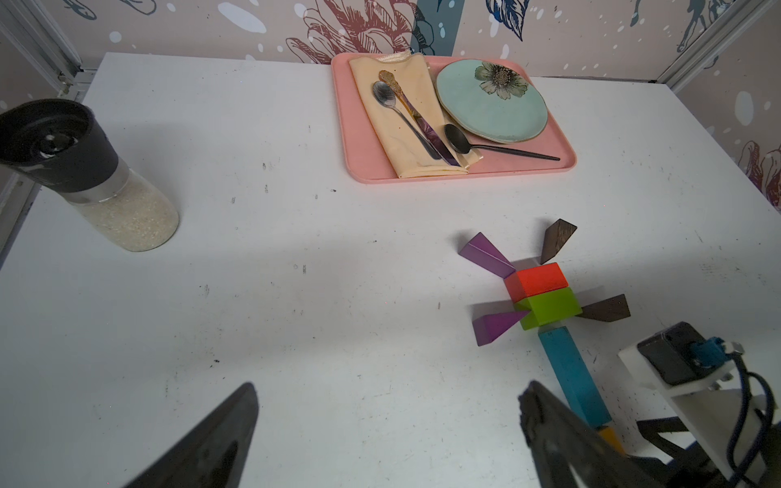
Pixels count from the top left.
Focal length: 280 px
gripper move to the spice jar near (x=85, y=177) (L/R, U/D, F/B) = 23.5 centimeters to the left; 3.1 centimeters up; 14.7 centimeters forward
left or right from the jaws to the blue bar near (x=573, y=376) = right
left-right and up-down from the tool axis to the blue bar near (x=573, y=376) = 19.6 centimeters to the right; 16.7 centimeters down
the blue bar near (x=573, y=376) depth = 29.2 centimeters
